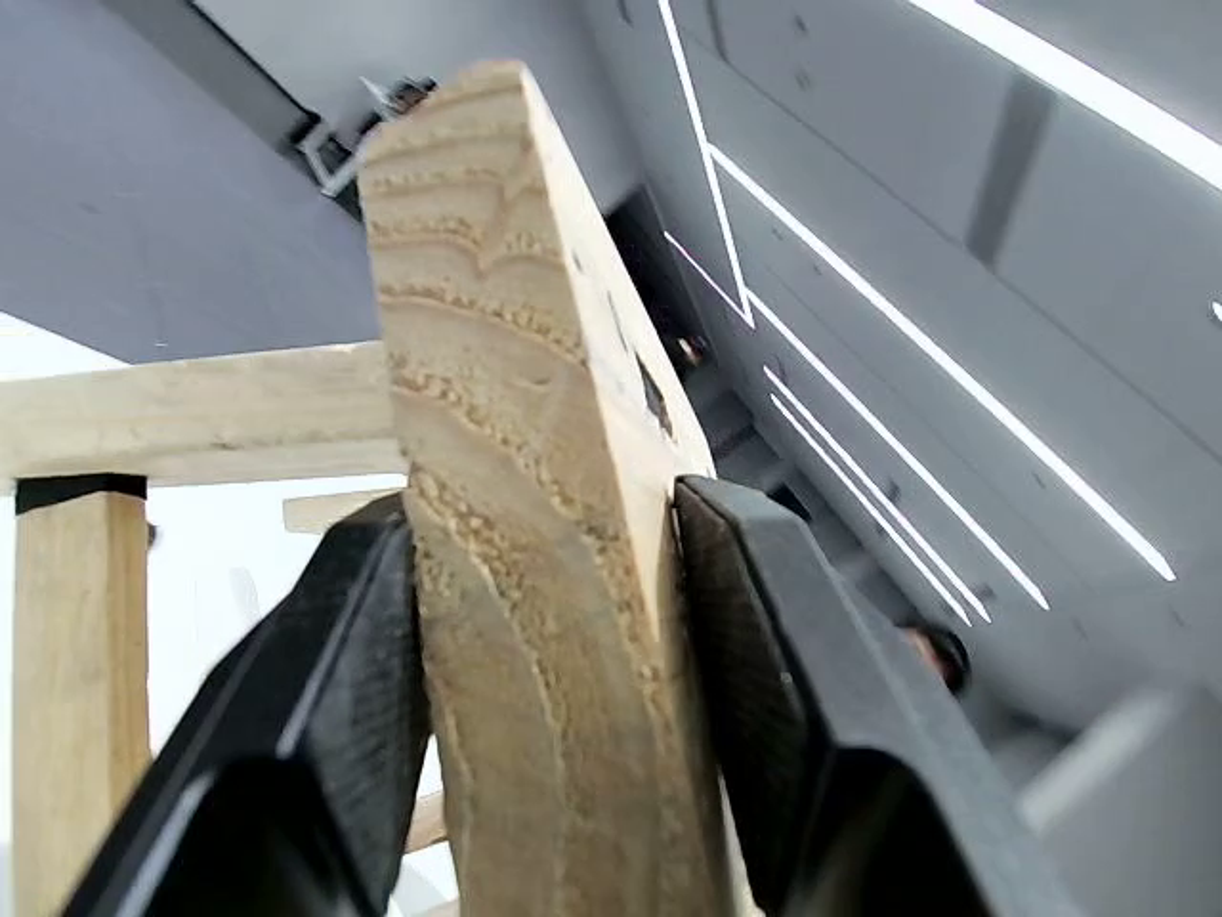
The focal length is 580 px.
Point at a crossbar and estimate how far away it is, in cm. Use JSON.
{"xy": [191, 409], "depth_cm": 12.6}
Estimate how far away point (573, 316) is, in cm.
7.6
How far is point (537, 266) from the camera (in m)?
0.080
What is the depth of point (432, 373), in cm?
7.9
